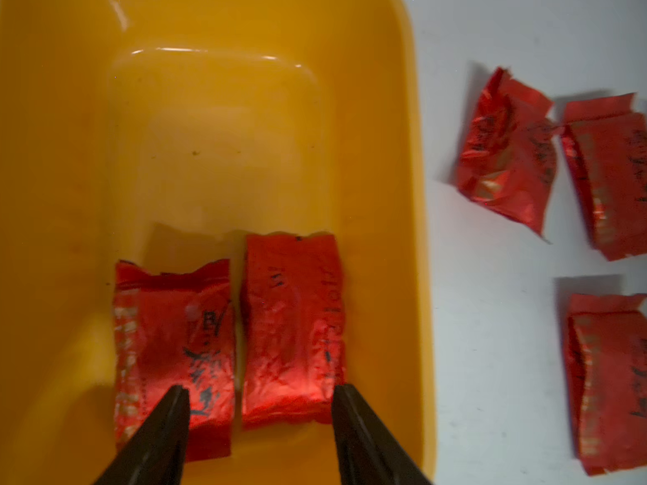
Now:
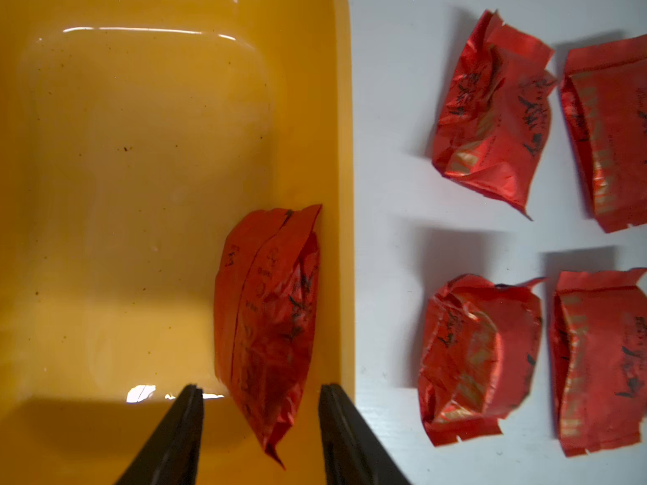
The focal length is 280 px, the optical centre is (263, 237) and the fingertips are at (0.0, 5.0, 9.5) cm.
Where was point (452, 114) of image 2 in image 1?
[473, 150]
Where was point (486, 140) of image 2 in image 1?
[506, 171]
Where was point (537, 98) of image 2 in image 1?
[545, 139]
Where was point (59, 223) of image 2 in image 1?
[131, 219]
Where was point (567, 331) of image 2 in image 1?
[580, 351]
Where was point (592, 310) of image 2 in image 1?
[602, 331]
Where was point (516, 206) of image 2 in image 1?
[534, 230]
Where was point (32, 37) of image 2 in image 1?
[120, 52]
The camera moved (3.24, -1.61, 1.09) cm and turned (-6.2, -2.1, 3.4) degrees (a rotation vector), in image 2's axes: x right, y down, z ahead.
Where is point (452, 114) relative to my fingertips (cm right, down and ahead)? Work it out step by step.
In image 1: (473, 150)
Lens distortion: small
With the camera's turn undone = (473, 150) rotated by (6.2, 2.1, -3.4) degrees = (492, 99)
Shift in x = 492 - 452 = 40 px
Pixels from centre = 492 - 263 = 229 px
Depth = (focal length × move right - pixels from centre × move ahead) / shift = (280 × 3.24 - 229 × 1.09) / 40 = (907.2 - 249.61) / 40 = 657.59 / 40 = 16.4 cm
Right of the camera ≈ 11.1 cm
Down from the camera ≈ -6.8 cm
Offset = (right, down, depth) - fingertips = (11.1, -6.8, 16.4) - (0.0, 5.0, 9.5) = (11.1, -11.8, 6.9) cm
If I closed now, would that point be between the fingertips? no
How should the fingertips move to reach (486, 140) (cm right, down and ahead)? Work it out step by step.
In image 1: (506, 171)
Lens distortion: small
With the camera's turn undone = (506, 171) rotated by (6.2, 2.1, -3.4) degrees = (528, 119)
Shift in x = 528 - 486 = 42 px
Pixels from centre = 528 - 263 = 265 px
Depth = (focal length × move right - pixels from centre × move ahead) / shift = (280 × 3.24 - 265 × 1.09) / 42 = (907.2 - 288.85) / 42 = 618.35 / 42 = 14.7 cm
Right of the camera ≈ 11.7 cm
Down from the camera ≈ -4.8 cm
Offset = (right, down, depth) - fingertips = (11.7, -4.8, 14.7) - (0.0, 5.0, 9.5) = (11.7, -9.8, 5.2) cm
If I closed now, would that point be between the fingertips? no
